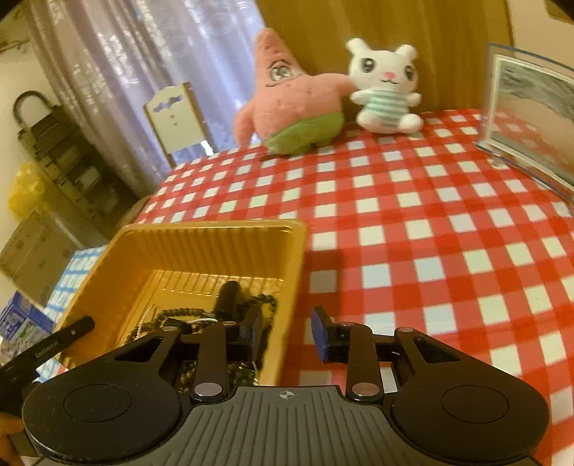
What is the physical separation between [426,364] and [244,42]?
1496 mm

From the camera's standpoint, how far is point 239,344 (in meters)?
0.088

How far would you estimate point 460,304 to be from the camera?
0.664 feet

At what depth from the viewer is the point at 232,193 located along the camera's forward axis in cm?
45.9

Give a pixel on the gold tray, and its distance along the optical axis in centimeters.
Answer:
(201, 247), 30.3 centimeters

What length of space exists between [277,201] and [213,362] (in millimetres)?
349

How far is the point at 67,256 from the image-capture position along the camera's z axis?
4.017 ft

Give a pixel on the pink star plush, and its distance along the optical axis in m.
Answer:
[291, 108], 0.395 m

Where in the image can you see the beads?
[267, 300]

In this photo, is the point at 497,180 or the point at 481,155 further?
the point at 481,155

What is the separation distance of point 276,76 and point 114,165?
1977 mm

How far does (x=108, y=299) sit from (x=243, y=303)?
7.42 inches

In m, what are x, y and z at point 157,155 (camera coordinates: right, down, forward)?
(-0.883, -0.629, 1.609)

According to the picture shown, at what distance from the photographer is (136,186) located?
75.89 inches

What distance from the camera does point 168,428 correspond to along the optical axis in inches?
1.62

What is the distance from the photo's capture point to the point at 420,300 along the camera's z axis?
222 mm

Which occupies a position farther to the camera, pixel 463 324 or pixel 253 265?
pixel 253 265

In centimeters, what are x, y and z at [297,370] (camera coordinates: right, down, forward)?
(0.9, 10.8, 21.8)

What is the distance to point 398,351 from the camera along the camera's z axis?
0.079 meters

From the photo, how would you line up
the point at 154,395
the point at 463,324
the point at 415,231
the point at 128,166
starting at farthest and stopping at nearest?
the point at 128,166 > the point at 415,231 > the point at 463,324 > the point at 154,395
